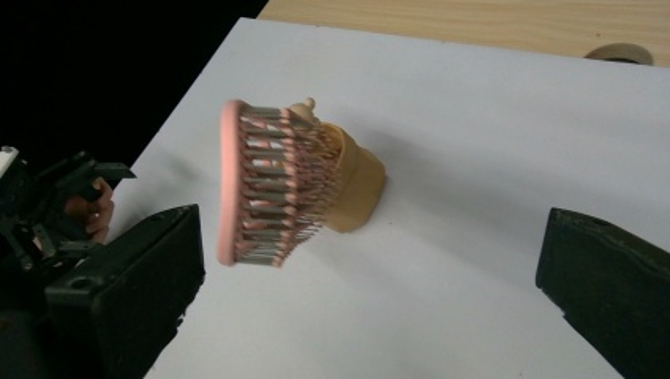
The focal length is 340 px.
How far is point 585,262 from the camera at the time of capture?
7.5 centimetres

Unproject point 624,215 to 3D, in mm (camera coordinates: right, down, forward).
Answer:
(194, 18, 227)

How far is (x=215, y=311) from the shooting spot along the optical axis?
0.36m

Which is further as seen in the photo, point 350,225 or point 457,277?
point 350,225

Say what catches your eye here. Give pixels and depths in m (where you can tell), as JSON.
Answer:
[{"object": "pink hairbrush", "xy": [264, 185]}, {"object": "small tan paper bag", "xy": [359, 188], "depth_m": 0.284}]

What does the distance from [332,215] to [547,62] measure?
0.23 m

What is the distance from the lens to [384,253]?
297mm

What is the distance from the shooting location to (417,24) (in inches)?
16.45

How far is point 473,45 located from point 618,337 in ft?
1.09

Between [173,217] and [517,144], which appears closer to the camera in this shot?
[173,217]

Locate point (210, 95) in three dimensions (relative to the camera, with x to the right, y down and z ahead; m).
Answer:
(-0.194, -0.147, 0.538)

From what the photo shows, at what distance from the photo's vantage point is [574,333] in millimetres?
215

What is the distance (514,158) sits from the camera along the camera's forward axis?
0.28 metres

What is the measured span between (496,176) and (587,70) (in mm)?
114

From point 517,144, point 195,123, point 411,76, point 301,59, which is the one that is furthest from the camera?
point 195,123

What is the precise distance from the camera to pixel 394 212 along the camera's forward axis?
1.010 ft

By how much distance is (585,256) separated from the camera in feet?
0.25
